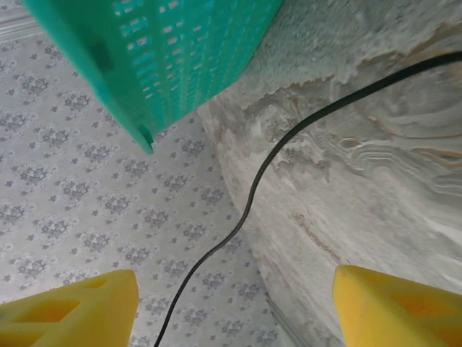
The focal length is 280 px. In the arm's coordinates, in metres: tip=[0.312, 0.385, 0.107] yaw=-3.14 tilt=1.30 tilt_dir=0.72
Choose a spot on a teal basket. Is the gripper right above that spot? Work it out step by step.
Teal basket: at (191, 64)
Spot straight below the gripper: (446, 191)
Offset right in the picture ≈ -0.102 m
Offset up in the picture ≈ -0.003 m
Picture right, in the arm's axes = (cos(yaw), sin(yaw)) = (cos(-3.14), sin(-3.14)) = (-1.000, -0.002)
Picture up, in the arm's axes = (-sin(yaw), cos(yaw)) = (0.002, -1.000)
Move = offset right · picture right + offset up · picture up = -0.102 · (-1.000, -0.002) + (-0.003) · (0.002, -1.000) = (0.102, 0.003) m
Target = tip + move = (0.312, 0.385) + (0.102, 0.003) = (0.414, 0.388) m
Length of the move = √(0.102² + 0.003²) = 0.102 m
Lined up (within 0.02 m)? 0.102 ≥ 0.02, so no
